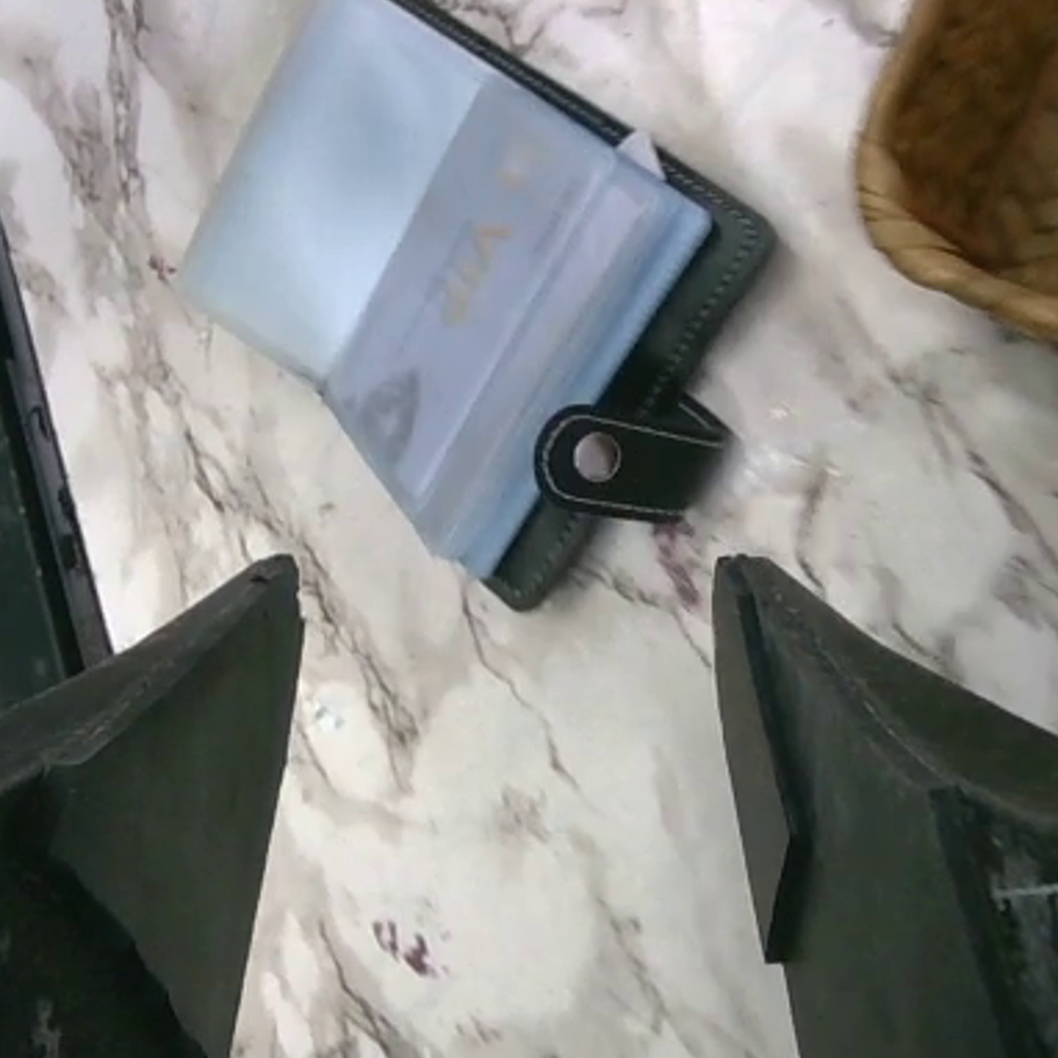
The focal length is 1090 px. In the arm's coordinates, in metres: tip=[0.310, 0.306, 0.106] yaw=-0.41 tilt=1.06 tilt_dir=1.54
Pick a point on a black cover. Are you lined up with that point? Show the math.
Black cover: at (727, 267)
Spot straight below the gripper: (779, 561)
Gap right in the image ≈ -0.006 m
Gap up in the image ≈ 0.061 m
Image right, in the arm's axes = (cos(yaw), sin(yaw)) = (cos(-0.41), sin(-0.41)) = (0.917, -0.399)
Image up, in the arm's axes = (-sin(yaw), cos(yaw)) = (0.399, 0.917)
Move = gap right * image right + gap up * image up = -0.006 * (0.917, -0.399) + 0.061 * (0.399, 0.917) = (0.019, 0.058) m
Target = tip + move = (0.310, 0.306) + (0.019, 0.058) = (0.329, 0.364) m
Length of the move = sqrt(0.019^2 + 0.058^2) = 0.061 m
Lined up (within 0.02 m)? 0.061 >= 0.02, so no
